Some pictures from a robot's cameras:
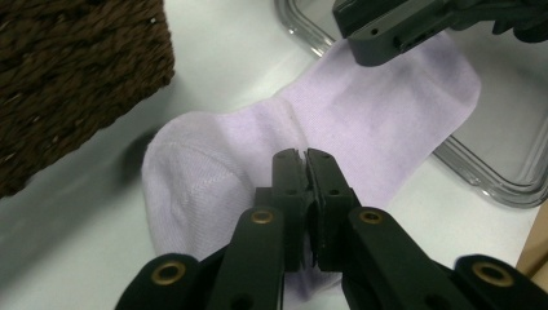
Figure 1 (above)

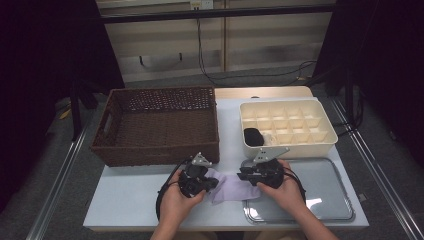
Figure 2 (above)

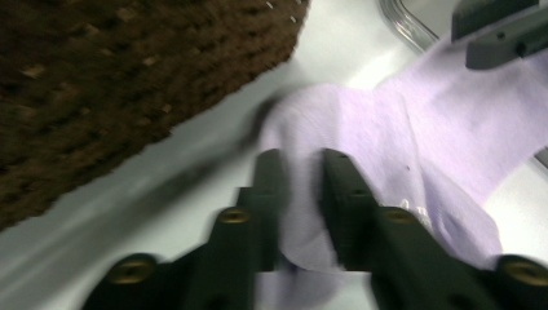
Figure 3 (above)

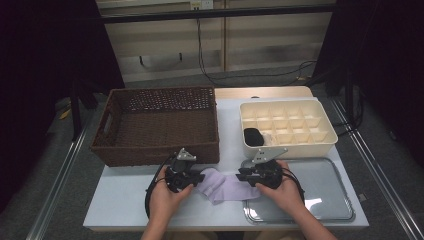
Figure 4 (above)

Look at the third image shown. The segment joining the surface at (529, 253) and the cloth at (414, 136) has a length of 8.1 centimetres.
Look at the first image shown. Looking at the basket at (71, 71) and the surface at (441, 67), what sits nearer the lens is the basket at (71, 71).
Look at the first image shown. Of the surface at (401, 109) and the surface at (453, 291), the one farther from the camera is the surface at (401, 109).
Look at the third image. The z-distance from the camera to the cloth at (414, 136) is 13.7 centimetres.
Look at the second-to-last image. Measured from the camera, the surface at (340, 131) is 12.8 centimetres away.
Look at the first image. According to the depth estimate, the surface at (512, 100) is 18.4 centimetres from the camera.
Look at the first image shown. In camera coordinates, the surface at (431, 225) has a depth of 14.3 centimetres.
